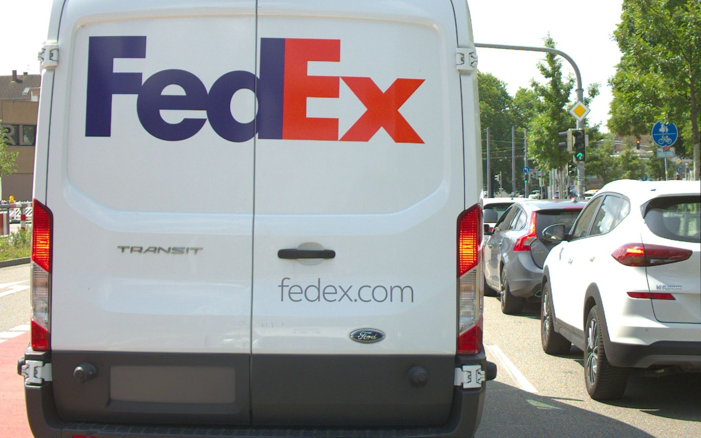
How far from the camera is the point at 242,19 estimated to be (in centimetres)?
525

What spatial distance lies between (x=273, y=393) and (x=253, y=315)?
33cm

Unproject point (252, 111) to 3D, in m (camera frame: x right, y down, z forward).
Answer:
(-0.40, -0.43, 5.22)

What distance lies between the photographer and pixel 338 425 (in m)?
5.10

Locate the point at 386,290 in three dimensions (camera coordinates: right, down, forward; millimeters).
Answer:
(159, 310, 5148)

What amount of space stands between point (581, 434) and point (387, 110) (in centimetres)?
365

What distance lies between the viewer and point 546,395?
9.67 metres

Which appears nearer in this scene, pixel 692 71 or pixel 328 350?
pixel 328 350

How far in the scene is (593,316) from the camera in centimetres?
978

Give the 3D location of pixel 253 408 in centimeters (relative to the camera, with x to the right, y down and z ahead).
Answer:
(-39, 79, 514)

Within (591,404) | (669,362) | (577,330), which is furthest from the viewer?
(577,330)

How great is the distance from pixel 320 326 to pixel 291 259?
0.30 m

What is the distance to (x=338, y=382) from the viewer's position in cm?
511

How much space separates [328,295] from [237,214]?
19.7 inches

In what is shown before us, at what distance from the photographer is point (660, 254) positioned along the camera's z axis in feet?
28.3

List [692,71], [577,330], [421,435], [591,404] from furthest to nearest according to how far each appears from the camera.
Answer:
[692,71], [577,330], [591,404], [421,435]

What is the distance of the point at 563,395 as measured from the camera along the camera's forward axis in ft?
31.5

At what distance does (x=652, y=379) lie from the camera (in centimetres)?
920

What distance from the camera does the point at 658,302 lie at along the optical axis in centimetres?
855

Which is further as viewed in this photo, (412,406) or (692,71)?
(692,71)

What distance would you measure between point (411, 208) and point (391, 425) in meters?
0.89

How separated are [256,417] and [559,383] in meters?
5.55

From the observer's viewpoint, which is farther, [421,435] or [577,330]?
[577,330]
